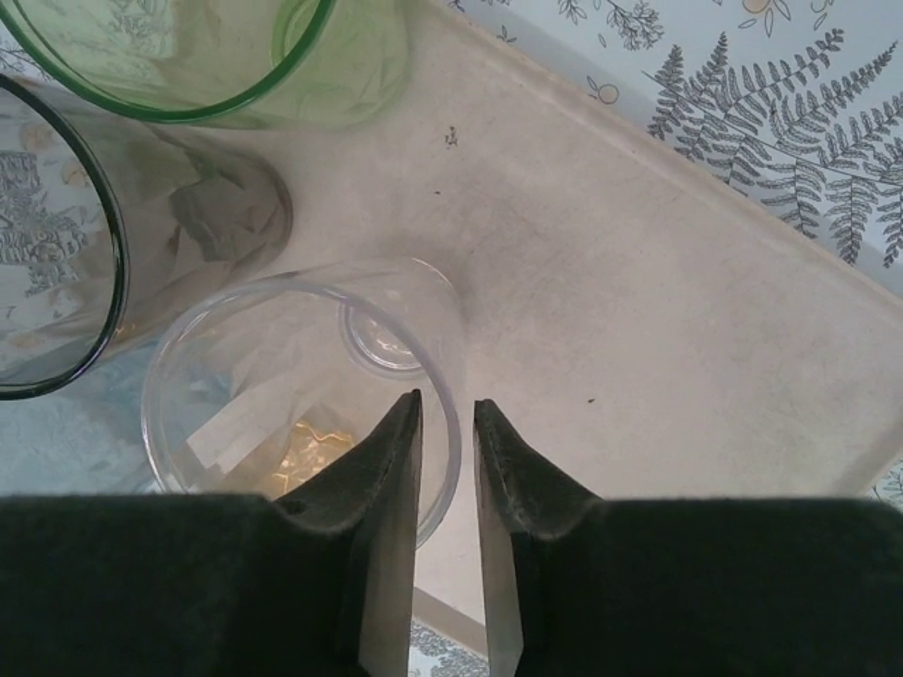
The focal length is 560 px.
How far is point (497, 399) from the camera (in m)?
0.28
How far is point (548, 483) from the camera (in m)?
0.09
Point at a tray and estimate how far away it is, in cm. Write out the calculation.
Location: (669, 342)
Edges: (346, 131), (873, 479)
Size in the image = sqrt((873 - 346)^2 + (479 - 131)^2) = 632 px
Actual size ≈ 30.3 cm
Distance = focal length * actual size / size in the image = 560 * 30.3 / 632 = 26.8 cm
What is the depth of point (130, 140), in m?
0.15
